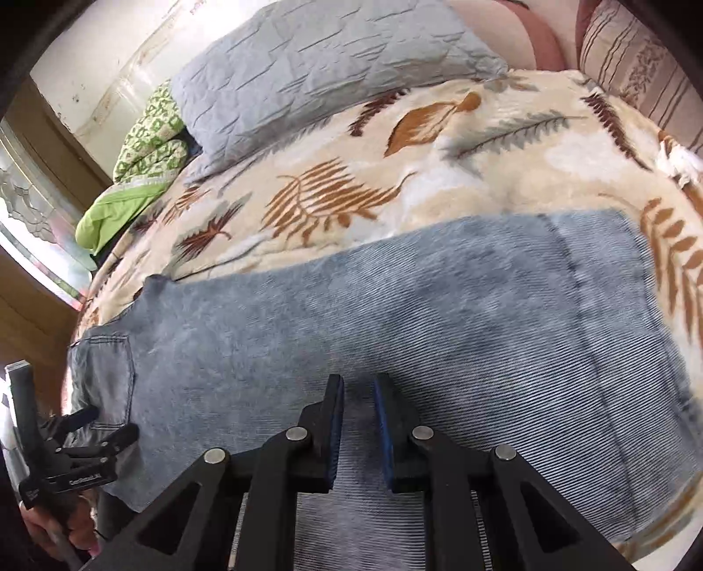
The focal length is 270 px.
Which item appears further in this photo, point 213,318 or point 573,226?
point 213,318

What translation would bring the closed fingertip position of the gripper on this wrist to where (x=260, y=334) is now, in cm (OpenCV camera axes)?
(-5.9, -2.1, 2.6)

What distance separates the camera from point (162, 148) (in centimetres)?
47.6

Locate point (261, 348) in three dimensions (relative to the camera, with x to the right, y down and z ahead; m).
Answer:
(-0.055, 0.023, 0.151)

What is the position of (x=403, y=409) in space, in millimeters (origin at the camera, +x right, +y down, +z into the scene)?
(17, 36, 91)

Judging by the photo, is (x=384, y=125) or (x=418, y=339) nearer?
(x=418, y=339)

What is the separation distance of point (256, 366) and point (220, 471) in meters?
0.091

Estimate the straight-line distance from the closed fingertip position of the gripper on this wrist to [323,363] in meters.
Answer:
0.020

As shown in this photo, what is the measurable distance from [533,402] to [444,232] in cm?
8.3

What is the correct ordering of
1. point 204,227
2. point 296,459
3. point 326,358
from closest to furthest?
point 296,459 → point 326,358 → point 204,227

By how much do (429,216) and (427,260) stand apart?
40 millimetres

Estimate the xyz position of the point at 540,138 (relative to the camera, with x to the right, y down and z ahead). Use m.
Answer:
(0.190, -0.176, 0.186)

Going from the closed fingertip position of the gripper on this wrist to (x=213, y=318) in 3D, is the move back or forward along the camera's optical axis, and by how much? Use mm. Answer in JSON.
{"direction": "forward", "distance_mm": 52}

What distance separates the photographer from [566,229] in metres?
0.097

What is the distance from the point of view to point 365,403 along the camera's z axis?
0.116 metres

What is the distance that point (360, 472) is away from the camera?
10.2cm

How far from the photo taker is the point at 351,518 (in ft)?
0.301

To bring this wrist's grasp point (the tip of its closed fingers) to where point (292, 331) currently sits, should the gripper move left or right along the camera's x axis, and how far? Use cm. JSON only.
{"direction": "left", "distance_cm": 3.6}

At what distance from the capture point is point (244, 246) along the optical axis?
0.769ft

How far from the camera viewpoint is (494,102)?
244mm

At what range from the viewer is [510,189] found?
163 mm

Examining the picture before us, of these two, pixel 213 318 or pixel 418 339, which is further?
pixel 213 318

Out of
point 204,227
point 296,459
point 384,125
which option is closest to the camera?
point 296,459

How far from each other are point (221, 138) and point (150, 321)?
35.7 centimetres

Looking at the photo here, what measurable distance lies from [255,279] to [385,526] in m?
0.164

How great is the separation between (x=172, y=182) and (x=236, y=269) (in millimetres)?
551

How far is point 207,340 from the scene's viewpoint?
0.567 feet
